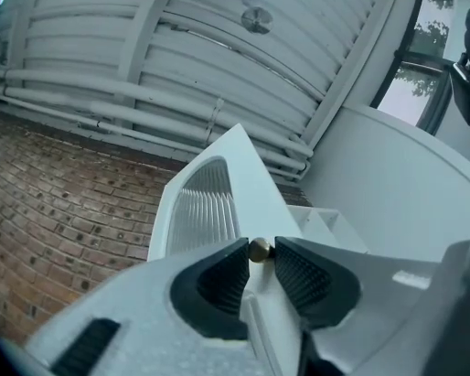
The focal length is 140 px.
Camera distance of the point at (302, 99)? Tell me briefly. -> Depth: 1.168 metres.
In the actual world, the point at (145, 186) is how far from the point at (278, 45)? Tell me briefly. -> About 1.505 metres apart.
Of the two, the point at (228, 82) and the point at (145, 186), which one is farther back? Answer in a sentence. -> It's the point at (228, 82).
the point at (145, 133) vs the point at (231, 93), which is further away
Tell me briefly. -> Looks like the point at (231, 93).
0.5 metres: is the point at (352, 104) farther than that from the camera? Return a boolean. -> true
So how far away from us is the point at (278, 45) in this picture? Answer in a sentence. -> I'd estimate 0.789 metres.
